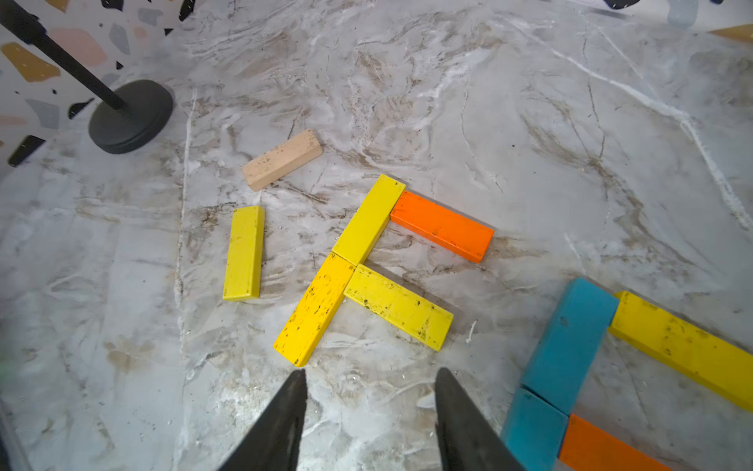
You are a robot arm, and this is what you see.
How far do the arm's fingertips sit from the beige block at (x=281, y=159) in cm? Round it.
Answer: 26 centimeters
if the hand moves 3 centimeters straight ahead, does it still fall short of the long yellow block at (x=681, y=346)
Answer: yep
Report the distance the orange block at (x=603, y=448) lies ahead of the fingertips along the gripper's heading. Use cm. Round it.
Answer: 3 centimeters
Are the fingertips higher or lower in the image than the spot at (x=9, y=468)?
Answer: higher
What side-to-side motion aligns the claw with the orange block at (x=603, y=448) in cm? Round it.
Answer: right: 15 centimeters
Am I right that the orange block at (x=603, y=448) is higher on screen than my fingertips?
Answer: nope
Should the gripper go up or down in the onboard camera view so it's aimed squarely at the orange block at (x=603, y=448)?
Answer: down
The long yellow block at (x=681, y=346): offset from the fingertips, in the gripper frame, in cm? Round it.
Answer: right: 21 centimeters / down: 6 centimeters / forward: 7 centimeters
